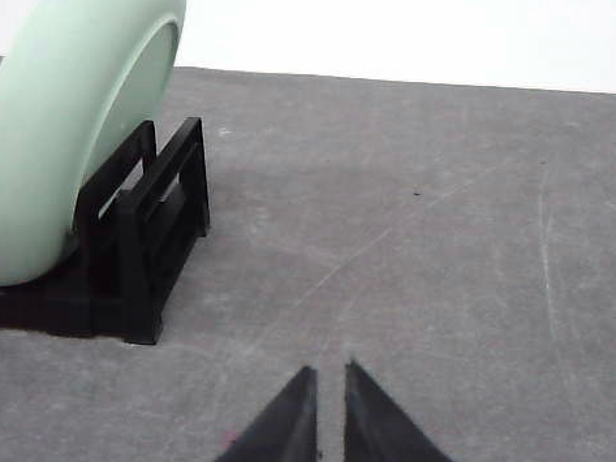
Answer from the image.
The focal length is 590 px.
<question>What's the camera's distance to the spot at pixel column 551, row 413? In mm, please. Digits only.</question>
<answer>268</answer>
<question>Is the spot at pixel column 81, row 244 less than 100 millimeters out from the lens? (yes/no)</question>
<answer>No.</answer>
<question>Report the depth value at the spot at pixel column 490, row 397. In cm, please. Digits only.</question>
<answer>27.6</answer>
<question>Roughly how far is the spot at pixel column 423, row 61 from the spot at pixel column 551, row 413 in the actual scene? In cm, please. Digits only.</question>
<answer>50.8</answer>
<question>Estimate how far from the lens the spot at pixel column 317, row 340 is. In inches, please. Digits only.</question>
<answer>12.1</answer>
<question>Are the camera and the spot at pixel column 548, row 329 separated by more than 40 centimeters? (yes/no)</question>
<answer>No.</answer>
